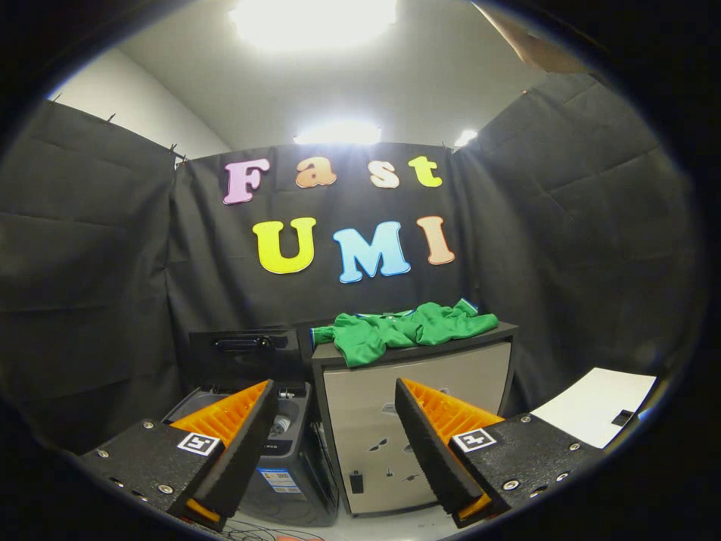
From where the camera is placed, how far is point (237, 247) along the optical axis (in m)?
1.106

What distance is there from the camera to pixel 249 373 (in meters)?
0.604

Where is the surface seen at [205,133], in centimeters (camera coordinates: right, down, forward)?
(-146.7, -158.2, 171.0)

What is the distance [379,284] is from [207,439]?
1.156 metres

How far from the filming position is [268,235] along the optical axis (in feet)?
3.834

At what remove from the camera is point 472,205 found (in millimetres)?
1304

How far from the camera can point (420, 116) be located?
2.211 meters

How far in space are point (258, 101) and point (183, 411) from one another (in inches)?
107.96

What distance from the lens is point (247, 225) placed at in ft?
3.760

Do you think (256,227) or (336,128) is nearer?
(256,227)

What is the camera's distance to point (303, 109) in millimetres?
1983

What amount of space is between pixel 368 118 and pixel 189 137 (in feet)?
5.996

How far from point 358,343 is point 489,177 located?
1.279 m

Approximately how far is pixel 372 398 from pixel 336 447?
16.3 cm

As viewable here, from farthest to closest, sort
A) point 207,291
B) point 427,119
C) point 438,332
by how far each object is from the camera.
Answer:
point 427,119, point 207,291, point 438,332

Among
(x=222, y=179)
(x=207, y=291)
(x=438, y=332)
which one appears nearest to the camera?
(x=438, y=332)

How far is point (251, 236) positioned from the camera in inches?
45.06

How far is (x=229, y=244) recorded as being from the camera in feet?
3.582

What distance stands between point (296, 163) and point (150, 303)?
114.1 centimetres

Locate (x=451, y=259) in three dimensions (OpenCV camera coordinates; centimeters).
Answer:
(48.8, -7.2, 126.8)

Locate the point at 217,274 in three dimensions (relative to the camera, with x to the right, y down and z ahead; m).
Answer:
(-0.687, 0.015, 1.056)

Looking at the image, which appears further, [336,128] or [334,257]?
[336,128]
